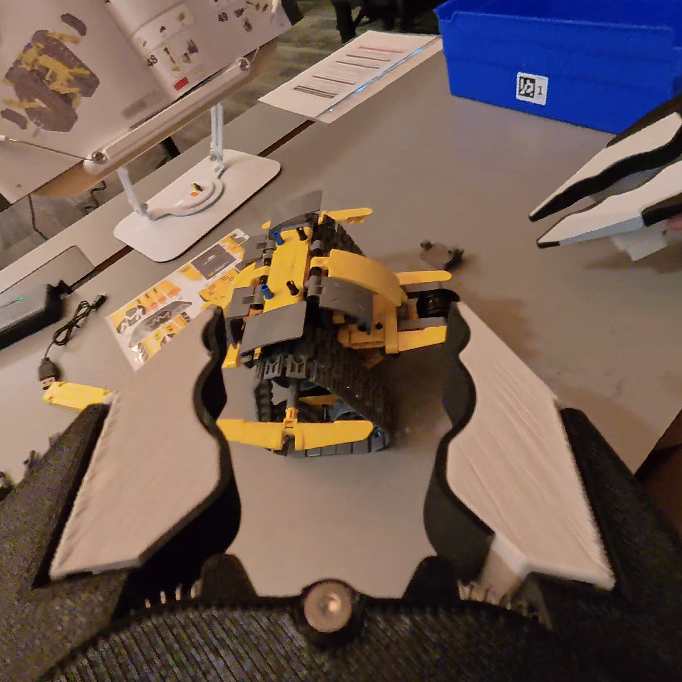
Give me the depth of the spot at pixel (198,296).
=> 45.8 centimetres
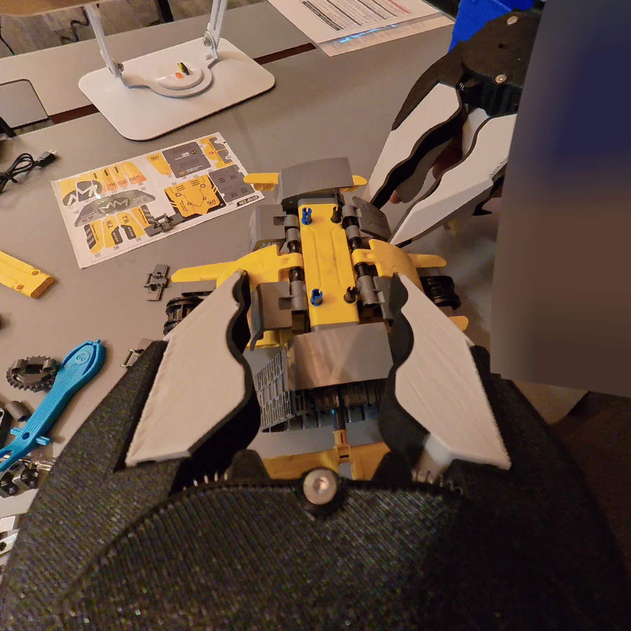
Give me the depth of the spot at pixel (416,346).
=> 8.9 centimetres
